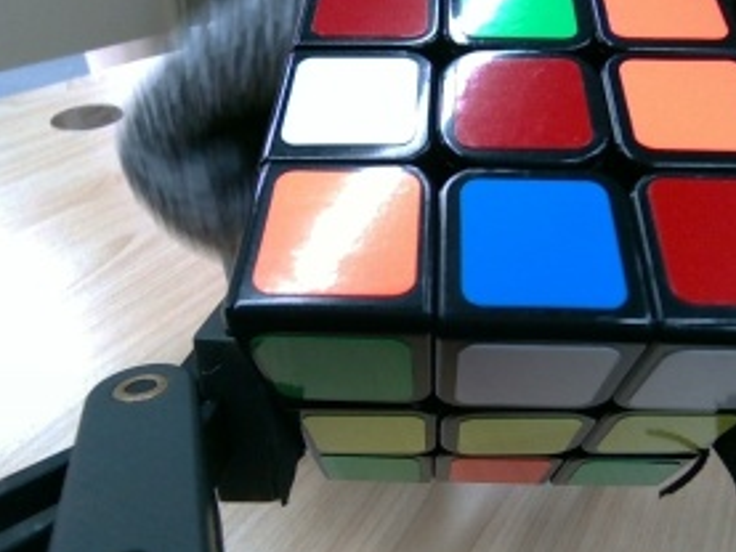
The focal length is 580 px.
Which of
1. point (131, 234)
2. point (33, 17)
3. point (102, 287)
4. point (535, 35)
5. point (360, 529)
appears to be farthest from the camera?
point (33, 17)

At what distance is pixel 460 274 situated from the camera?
0.063 m

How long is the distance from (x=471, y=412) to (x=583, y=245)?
0.029 m

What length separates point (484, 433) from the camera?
8.5 centimetres

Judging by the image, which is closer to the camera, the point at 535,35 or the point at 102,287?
the point at 535,35

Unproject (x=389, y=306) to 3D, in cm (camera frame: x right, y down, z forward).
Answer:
(0.2, 0.3, 6.2)

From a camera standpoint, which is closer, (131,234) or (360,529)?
(360,529)

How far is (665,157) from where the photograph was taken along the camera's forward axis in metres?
0.067

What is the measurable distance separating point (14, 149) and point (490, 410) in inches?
16.68

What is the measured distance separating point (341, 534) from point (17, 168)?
326 mm

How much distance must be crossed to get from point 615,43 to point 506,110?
0.067 ft

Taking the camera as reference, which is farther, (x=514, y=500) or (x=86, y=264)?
(x=86, y=264)

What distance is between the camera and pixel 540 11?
0.268ft

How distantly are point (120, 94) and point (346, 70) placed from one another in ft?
1.534

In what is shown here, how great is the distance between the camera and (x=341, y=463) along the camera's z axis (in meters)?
0.099

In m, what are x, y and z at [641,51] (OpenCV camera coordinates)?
(0.038, -0.032, 0.076)

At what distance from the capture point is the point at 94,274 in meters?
0.295

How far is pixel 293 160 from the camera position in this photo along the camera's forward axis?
0.240 ft

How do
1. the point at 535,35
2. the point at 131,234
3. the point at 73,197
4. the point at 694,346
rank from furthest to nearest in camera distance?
1. the point at 73,197
2. the point at 131,234
3. the point at 535,35
4. the point at 694,346

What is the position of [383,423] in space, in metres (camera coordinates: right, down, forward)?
(0.003, 0.021, 0.084)

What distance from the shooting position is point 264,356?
0.070m

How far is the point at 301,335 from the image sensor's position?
6.5 centimetres
